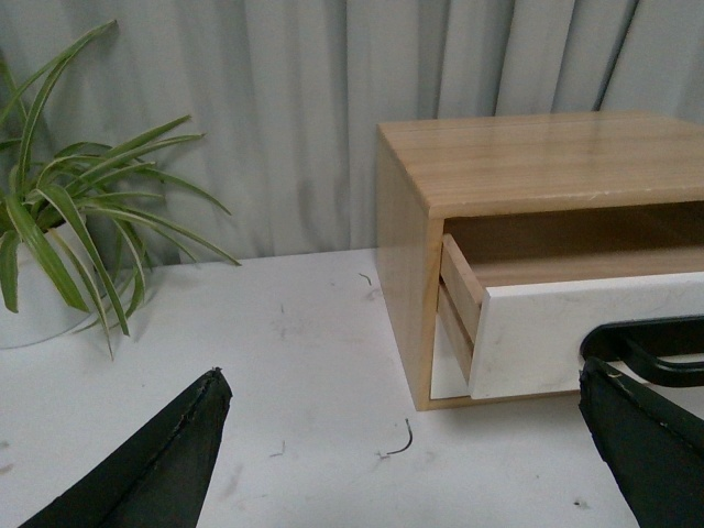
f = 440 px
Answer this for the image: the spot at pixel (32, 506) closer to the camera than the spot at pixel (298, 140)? yes
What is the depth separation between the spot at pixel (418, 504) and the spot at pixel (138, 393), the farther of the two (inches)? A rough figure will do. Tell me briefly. Close to 4 inches.
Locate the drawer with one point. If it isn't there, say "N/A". (539, 336)
